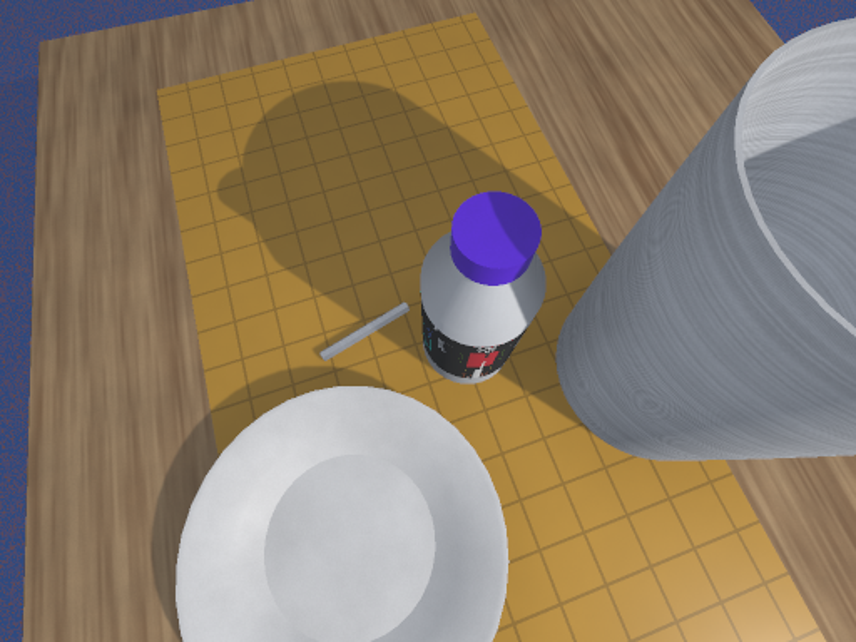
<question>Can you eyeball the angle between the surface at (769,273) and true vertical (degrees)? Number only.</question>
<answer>0</answer>
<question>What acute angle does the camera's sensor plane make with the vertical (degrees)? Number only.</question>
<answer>70</answer>
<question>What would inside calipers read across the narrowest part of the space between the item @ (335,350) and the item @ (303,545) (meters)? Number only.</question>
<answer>0.028</answer>
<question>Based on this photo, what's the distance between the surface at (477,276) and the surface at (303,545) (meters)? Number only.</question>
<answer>0.167</answer>
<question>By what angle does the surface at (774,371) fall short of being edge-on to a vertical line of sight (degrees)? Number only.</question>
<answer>0</answer>
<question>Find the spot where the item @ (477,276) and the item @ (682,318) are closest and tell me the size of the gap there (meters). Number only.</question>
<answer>0.025</answer>
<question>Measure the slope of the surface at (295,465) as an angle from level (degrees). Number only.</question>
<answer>27</answer>
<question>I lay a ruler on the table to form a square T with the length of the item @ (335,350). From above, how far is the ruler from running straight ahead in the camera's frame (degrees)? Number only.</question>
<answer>33</answer>
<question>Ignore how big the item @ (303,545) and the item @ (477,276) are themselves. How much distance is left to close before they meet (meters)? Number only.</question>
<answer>0.022</answer>
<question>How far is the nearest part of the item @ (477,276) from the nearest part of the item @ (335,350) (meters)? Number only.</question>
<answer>0.013</answer>
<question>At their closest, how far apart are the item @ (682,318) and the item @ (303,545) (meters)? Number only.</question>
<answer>0.062</answer>
